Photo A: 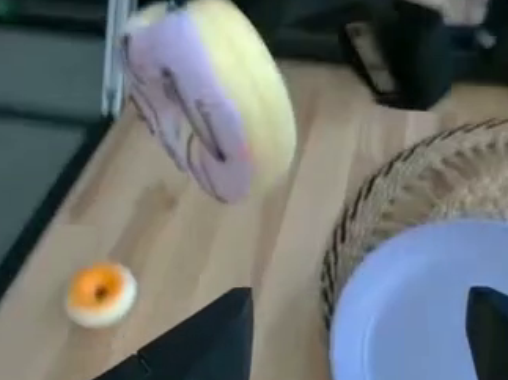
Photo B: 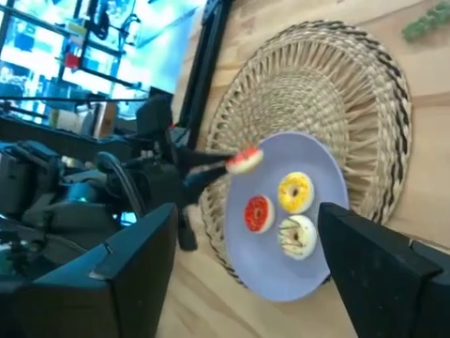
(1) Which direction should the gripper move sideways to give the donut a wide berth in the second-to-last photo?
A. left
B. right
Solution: B
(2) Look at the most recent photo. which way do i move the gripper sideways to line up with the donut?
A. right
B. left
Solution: A
